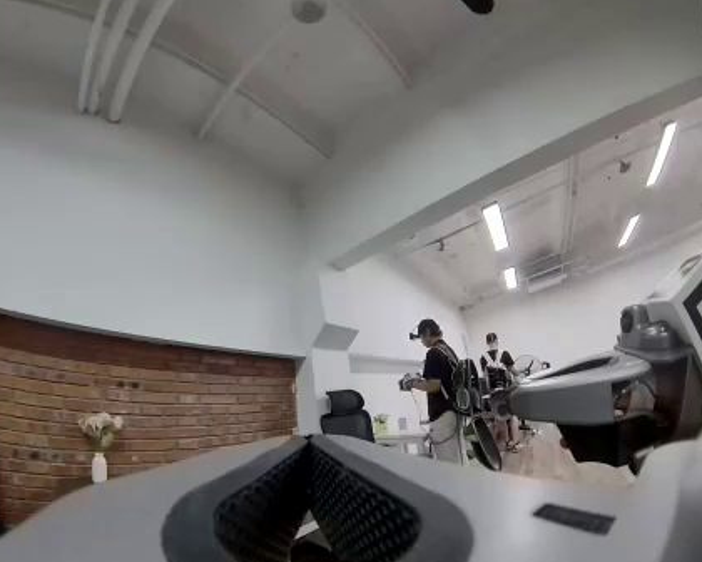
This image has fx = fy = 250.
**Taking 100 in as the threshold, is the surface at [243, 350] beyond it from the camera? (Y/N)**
N

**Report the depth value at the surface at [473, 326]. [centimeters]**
It's roughly 596.7 cm from the lens.

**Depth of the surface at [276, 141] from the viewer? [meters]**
It's about 2.070 m away.

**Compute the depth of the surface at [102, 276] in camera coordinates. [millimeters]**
849 mm or so.

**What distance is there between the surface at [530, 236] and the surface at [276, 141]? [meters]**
Approximately 4.269 m.

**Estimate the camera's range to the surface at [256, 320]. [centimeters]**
151.9 cm.

